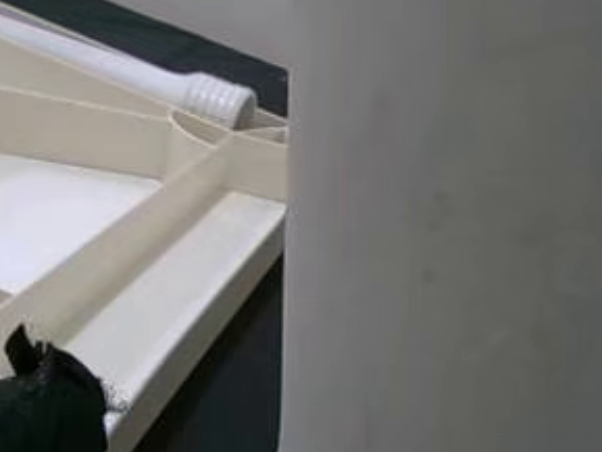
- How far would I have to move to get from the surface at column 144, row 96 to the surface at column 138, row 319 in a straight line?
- 0.187 metres
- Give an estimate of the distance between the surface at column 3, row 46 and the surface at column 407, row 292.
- 0.455 metres
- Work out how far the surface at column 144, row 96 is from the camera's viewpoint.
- 0.460 metres
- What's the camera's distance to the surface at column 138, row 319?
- 0.304 metres
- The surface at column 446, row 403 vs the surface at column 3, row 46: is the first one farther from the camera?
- no
